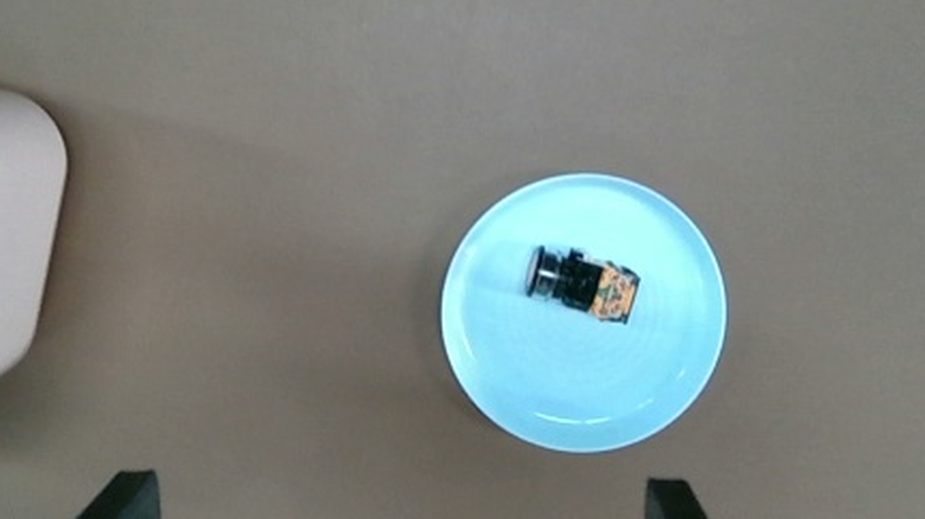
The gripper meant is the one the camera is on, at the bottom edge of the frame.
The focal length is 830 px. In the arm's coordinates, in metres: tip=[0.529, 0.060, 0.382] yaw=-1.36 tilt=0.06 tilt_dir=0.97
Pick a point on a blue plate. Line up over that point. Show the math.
Blue plate: pixel (571, 381)
Going straight down, the gripper lands at: (466, 245)
Error right in the picture ≈ 0.070 m
Error up in the picture ≈ -0.096 m
Picture right, in the arm's axes = (cos(yaw), sin(yaw)) = (cos(-1.36), sin(-1.36)) = (0.209, -0.978)
Picture up, in the arm's axes = (-sin(yaw), cos(yaw)) = (0.978, 0.209)
Move = error right * picture right + error up * picture up = 0.070 * (0.209, -0.978) + (-0.096) * (0.978, 0.209) = (-0.079, -0.089) m
New position = tip + move = (0.529, 0.060) + (-0.079, -0.089) = (0.450, -0.029) m
Distance to move = sqrt((-0.079)^2 + (-0.089)^2) = 0.119 m
Lined up before moving (within 0.02 m)? 0.119 >= 0.02, so no
